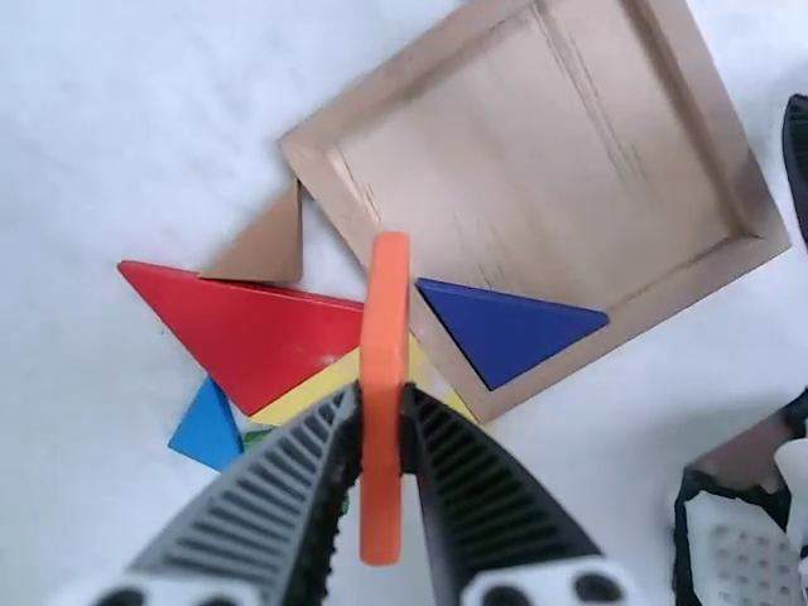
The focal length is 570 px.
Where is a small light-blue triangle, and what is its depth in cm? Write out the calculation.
Position in the image: (206, 428)
Opposite edges: (197, 461), (229, 403)
Apparent size = √((229 − 197)² + (461 − 403)²) = 66 px
Real size ≈ 2.6 cm
Depth = focal length × real size / apparent size = 570 × 2.6 / 66 = 22.5 cm
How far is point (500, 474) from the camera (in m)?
0.096
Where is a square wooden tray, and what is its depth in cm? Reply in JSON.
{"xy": [543, 152], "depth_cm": 18.6}
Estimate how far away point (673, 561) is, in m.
0.242
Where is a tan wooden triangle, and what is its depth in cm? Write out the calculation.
Position in the image: (264, 240)
Opposite edges: (247, 226), (299, 279)
Apparent size = √((299 − 247)² + (279 − 226)²) = 74 px
Real size ≈ 2.5 cm
Depth = focal length × real size / apparent size = 570 × 2.5 / 74 = 19.3 cm
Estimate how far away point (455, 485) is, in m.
0.094
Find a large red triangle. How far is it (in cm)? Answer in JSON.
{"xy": [254, 322], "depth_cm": 19.9}
